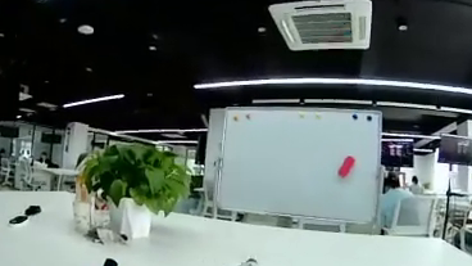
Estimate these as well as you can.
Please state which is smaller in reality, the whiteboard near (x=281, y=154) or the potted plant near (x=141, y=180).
the potted plant
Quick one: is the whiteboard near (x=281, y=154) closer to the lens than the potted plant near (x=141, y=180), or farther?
farther
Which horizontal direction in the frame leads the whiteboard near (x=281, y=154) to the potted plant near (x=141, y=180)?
left
